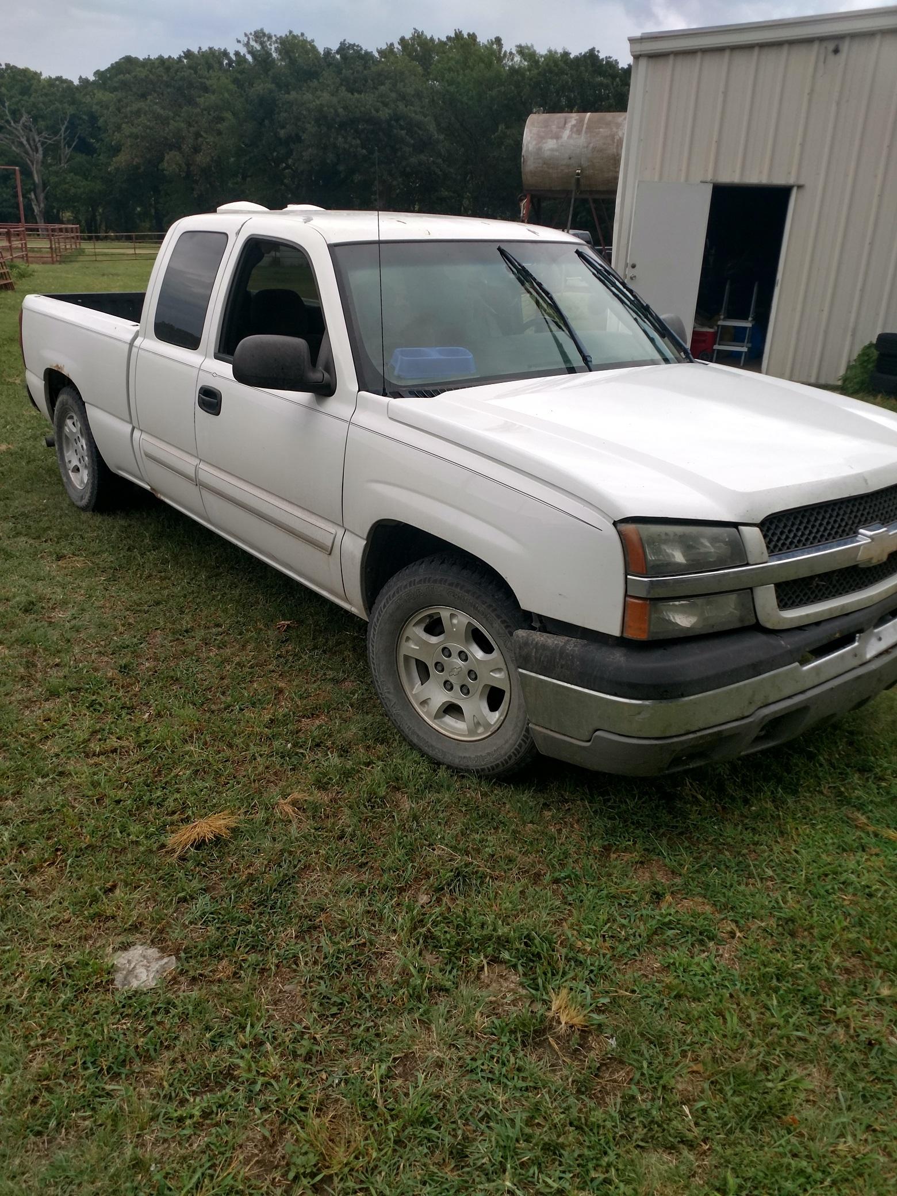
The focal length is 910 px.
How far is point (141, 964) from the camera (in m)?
2.461
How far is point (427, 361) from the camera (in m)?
3.416
